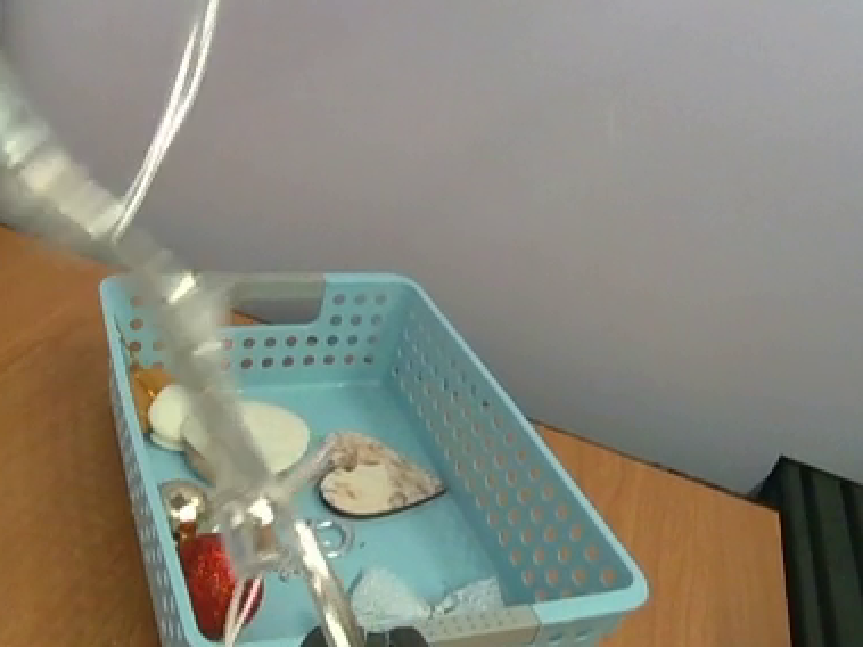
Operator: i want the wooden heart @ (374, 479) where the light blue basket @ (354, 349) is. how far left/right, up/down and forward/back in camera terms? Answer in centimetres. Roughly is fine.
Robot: Left by 1 cm / up by 8 cm / forward by 8 cm.
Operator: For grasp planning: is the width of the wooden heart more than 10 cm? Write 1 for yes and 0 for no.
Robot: 0
